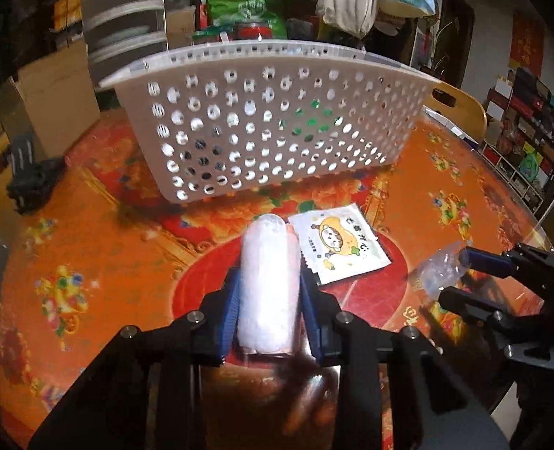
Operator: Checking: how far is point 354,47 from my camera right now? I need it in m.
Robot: 0.710 m.
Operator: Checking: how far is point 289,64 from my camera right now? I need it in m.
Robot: 0.110 m.
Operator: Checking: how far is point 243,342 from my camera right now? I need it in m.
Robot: 0.101 m.
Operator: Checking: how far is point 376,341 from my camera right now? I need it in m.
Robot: 0.070 m.
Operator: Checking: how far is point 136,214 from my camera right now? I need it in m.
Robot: 0.183 m.
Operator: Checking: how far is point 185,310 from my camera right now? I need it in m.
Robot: 0.132 m.
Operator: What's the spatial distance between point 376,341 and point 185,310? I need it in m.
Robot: 0.116 m.
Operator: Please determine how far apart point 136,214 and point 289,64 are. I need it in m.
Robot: 0.181 m.
